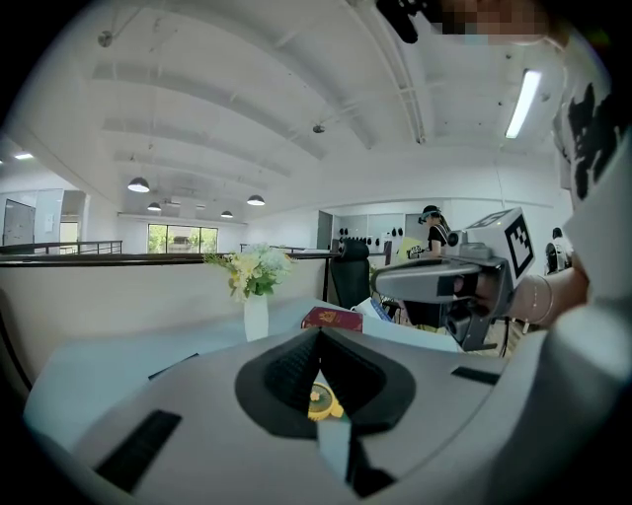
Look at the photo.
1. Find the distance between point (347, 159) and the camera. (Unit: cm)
342 cm
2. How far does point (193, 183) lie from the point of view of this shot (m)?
4.11 m
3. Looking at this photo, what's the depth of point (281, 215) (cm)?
516 cm
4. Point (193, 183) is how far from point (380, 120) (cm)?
595 cm
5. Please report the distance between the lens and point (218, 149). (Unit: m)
2.94 m
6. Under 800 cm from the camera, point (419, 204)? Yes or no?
Yes
